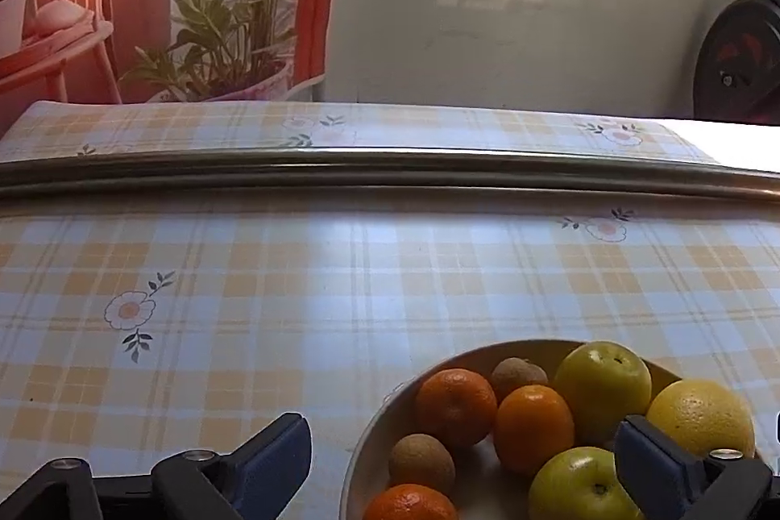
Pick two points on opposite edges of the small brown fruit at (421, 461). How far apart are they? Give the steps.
Actual size ≈ 2.7 cm
Endpoints: (389, 456), (454, 467)
Size in the image = sqrt((454 - 389)^2 + (467 - 456)^2) = 66 px
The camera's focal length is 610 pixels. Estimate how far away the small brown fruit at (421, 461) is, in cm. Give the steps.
Depth = focal length * actual size / size in the image = 610 * 2.7 / 66 = 25.0 cm
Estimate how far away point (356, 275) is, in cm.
35.9
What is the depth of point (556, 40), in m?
1.507
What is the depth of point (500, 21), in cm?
144.3
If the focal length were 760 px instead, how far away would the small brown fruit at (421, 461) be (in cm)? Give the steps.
Depth = focal length * actual size / size in the image = 760 * 2.7 / 66 = 31.1 cm
